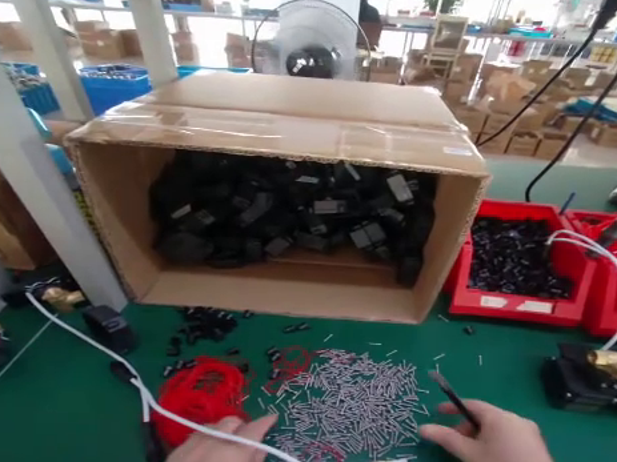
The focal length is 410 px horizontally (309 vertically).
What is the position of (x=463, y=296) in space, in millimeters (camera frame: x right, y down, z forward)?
(194, 109, 494)

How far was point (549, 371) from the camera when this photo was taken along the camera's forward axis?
0.42 m

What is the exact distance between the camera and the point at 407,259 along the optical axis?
22.39 inches

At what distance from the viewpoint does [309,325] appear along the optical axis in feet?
1.64

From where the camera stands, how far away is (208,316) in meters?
0.51

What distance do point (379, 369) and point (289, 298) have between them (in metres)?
0.18

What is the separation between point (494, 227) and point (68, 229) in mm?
556

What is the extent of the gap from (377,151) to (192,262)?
369 mm

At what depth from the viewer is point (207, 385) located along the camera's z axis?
0.41 metres

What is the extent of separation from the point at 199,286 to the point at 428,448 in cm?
38.5

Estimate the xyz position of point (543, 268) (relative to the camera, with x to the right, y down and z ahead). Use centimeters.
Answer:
(31.8, 6.6, 53.4)

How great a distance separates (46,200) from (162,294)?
207 millimetres

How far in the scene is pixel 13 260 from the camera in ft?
1.99

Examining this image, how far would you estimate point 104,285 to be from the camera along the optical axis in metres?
0.51

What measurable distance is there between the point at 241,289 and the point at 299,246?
0.13m

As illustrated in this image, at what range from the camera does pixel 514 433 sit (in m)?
0.29

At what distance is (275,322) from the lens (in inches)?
19.95

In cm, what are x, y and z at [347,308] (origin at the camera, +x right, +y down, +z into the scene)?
(5.2, 13.7, 53.1)
